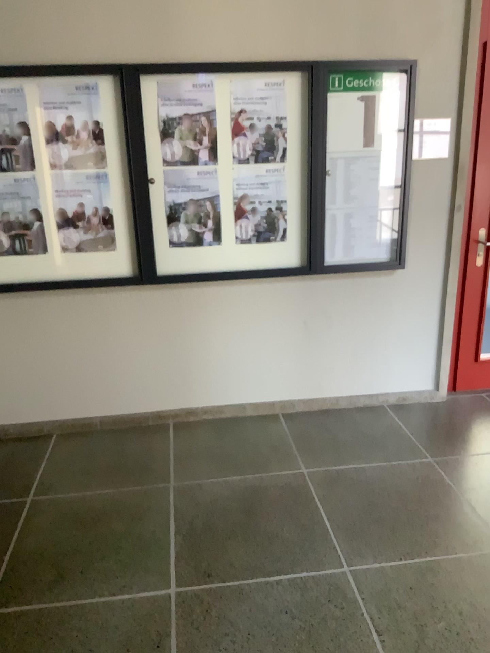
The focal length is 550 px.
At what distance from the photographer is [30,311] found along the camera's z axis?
3074 mm

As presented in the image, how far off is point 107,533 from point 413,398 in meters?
2.08

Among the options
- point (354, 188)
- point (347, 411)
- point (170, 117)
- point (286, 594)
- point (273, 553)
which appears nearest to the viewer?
point (286, 594)

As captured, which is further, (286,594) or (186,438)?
(186,438)

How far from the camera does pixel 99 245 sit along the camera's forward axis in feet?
9.89

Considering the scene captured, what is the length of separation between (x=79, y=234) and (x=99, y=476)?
1.29 meters

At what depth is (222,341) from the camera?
129 inches

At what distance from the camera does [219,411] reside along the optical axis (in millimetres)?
3373

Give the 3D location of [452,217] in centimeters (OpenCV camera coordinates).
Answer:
(121, -60, 319)

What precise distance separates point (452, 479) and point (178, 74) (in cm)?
243

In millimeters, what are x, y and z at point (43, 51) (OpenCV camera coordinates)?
(-985, -1318, 2688)

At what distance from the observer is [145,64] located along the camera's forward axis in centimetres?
274

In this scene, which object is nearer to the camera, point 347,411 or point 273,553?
point 273,553

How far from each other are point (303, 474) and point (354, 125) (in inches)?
74.3

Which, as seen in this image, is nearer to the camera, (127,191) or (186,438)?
(127,191)

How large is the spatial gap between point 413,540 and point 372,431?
0.92 meters

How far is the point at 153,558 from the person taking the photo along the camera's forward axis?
2.20 m

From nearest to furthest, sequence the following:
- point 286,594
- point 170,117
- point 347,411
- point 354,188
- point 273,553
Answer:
point 286,594, point 273,553, point 170,117, point 354,188, point 347,411

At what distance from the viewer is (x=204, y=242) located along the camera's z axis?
121 inches

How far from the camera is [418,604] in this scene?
196cm

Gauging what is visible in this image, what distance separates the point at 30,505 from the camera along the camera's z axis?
8.37 feet

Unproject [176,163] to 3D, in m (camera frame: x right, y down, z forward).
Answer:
(-0.36, -0.84, 2.93)

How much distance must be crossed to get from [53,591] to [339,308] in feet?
6.91
